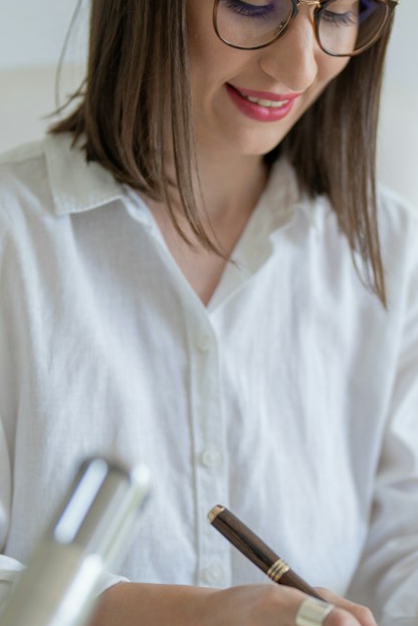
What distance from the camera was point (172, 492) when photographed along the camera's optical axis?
53.3 inches

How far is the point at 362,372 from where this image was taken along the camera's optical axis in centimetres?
149

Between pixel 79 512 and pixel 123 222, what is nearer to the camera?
pixel 79 512

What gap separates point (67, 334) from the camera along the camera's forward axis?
1337mm

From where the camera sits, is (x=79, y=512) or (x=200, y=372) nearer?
(x=79, y=512)

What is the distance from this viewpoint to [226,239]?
57.9 inches

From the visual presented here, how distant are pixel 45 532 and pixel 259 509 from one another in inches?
27.3

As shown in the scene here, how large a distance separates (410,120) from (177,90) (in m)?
0.52

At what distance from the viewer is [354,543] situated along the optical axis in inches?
57.2

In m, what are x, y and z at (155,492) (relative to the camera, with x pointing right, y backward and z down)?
(-0.05, -1.35, 0.16)

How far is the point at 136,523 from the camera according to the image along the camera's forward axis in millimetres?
1329

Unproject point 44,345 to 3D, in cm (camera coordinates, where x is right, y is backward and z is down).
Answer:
(-15, -132, 3)

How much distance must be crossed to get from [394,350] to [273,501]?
212 millimetres

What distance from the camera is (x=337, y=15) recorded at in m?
1.33

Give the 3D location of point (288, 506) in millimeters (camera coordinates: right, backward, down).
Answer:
(75, -1396, 182)

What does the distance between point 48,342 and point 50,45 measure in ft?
4.65

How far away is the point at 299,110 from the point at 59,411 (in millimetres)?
367

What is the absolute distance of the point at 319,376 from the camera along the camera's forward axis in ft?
4.77

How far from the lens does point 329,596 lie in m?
1.05

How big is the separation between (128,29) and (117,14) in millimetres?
19

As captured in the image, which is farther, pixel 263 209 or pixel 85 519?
pixel 263 209
